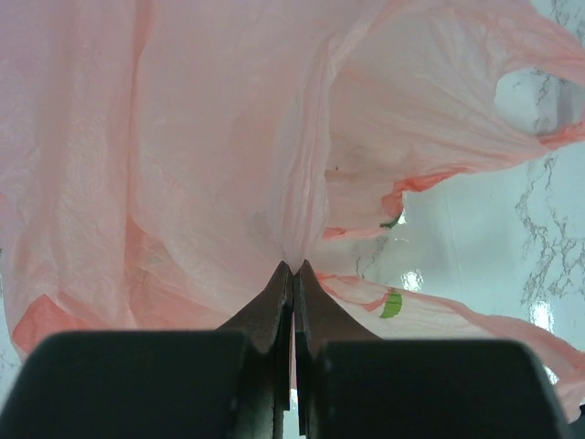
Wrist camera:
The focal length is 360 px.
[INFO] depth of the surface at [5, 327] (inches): 11.6
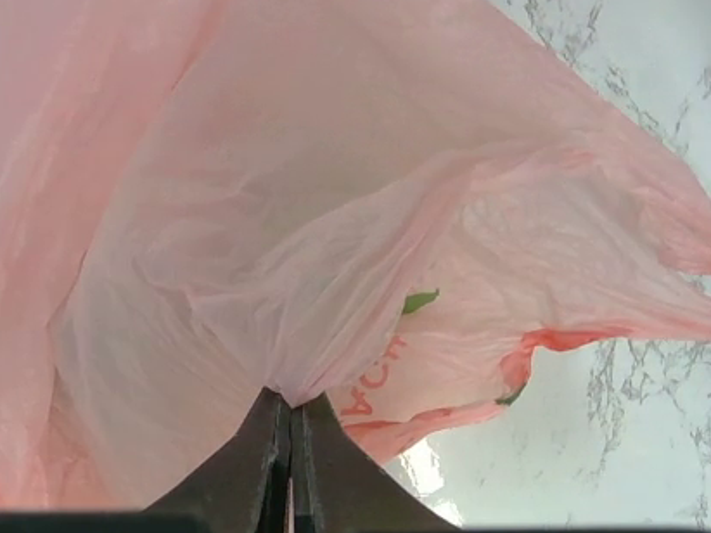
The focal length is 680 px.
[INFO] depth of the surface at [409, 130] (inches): 10.2
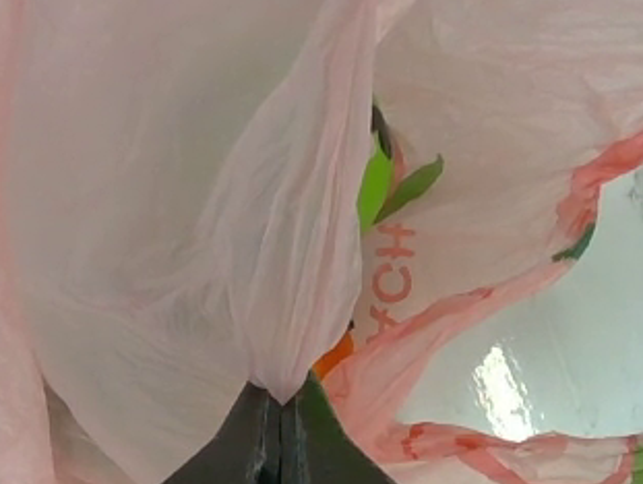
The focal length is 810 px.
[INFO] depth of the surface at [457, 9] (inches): 12.0
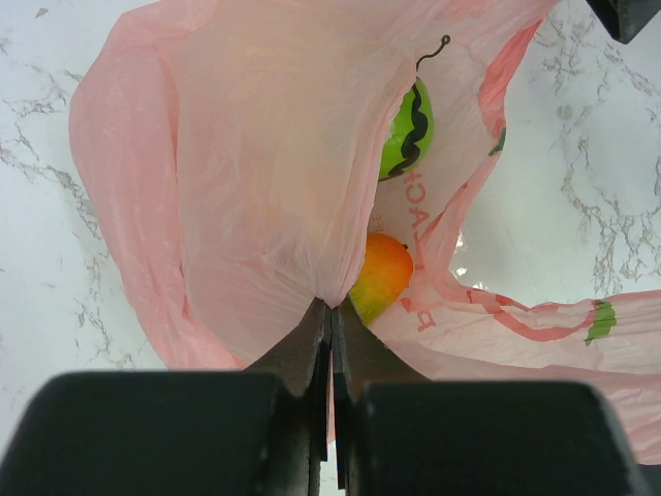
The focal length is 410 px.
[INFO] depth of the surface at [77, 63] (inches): 13.5
